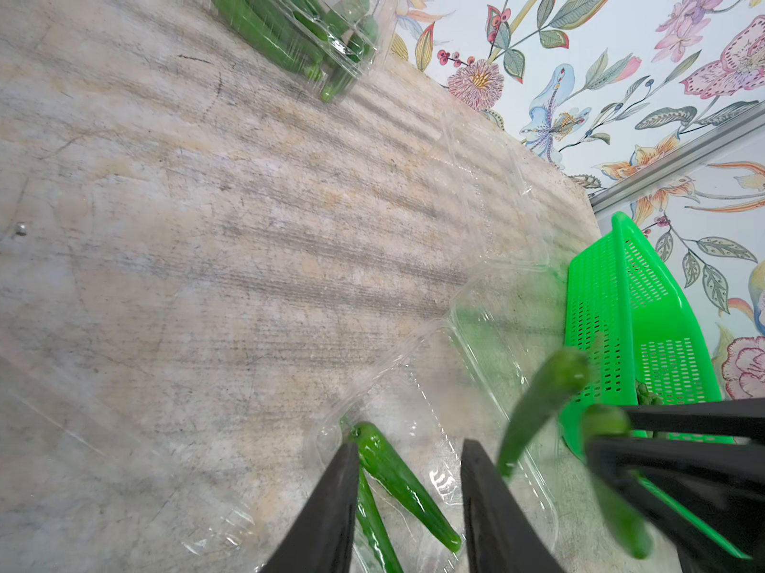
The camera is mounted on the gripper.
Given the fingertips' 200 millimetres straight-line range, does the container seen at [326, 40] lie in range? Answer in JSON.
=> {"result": false}
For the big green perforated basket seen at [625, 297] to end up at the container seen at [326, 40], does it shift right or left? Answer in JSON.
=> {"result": "left"}
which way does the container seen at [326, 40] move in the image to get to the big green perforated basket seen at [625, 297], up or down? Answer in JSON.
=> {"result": "down"}
